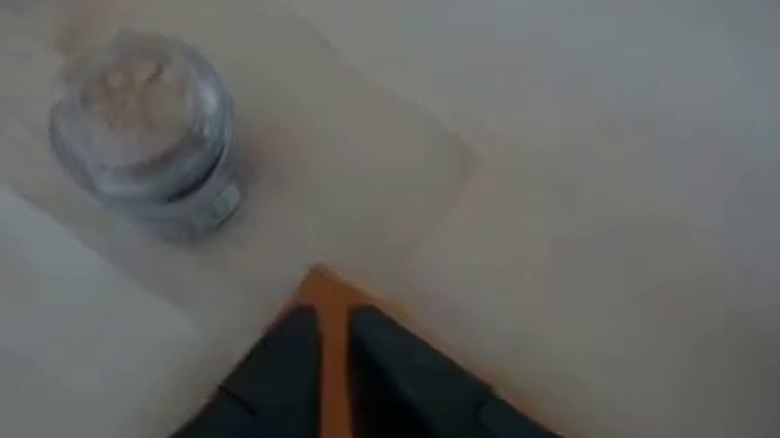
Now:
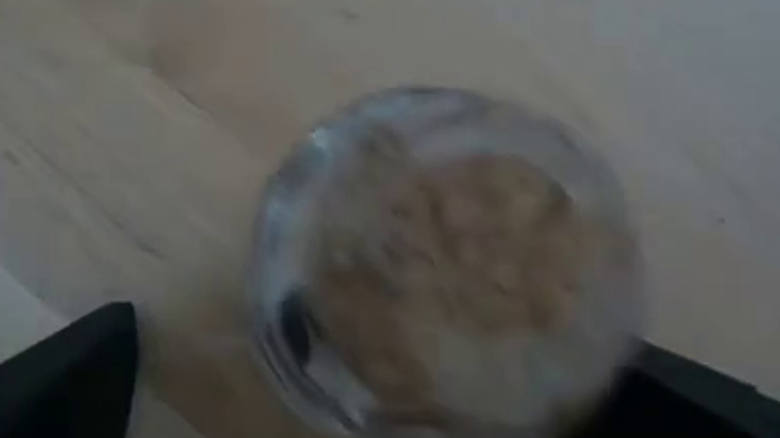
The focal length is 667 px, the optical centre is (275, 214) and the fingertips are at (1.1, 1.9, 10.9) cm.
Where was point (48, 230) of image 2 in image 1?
[8, 147]
